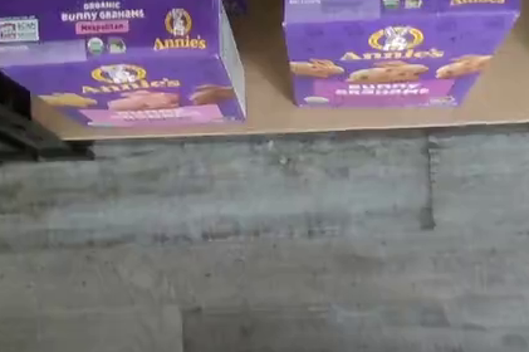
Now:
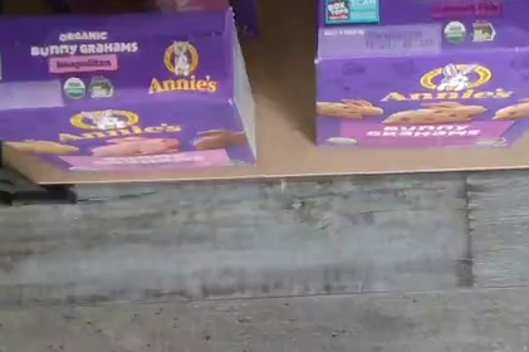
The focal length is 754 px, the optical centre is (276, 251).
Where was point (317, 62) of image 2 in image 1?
[284, 25]
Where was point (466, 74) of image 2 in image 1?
[404, 36]
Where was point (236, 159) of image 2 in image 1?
[228, 115]
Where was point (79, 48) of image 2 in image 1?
[99, 14]
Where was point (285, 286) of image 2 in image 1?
[274, 231]
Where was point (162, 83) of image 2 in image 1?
[164, 42]
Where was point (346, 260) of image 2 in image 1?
[325, 209]
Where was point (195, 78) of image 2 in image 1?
[189, 38]
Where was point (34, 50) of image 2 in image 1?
[64, 17]
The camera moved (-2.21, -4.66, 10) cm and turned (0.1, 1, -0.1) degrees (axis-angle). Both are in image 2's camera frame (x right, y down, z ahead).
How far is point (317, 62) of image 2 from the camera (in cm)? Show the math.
Match in image 1: (284, 25)
Lens distortion: small
Without the rotation = (284, 25) rotated by (-0.1, -1, 0.1) degrees = (271, 26)
Shift in x = 271 - 317 = -46 px
Pixels from centre = 271 - 276 = -5 px
Depth = (focal length * move right - pixels from centre * move ahead) / shift = (754 * (-2.21) - (-5) * 10) / (-46) = (-1666.34 - (-50)) / (-46) = -1616.34 / (-46) = 35.1 cm
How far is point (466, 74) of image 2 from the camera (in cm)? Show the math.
Match in image 1: (404, 36)
Lens distortion: small
Without the rotation = (404, 36) rotated by (-0.1, -1, 0.1) degrees = (391, 38)
Shift in x = 391 - 466 = -75 px
Pixels from centre = 391 - 276 = 115 px
Depth = (focal length * move right - pixels from centre * move ahead) / shift = (754 * (-2.21) - 115 * 10) / (-75) = (-1666.34 - 1150) / (-75) = -2816.34 / (-75) = 37.6 cm
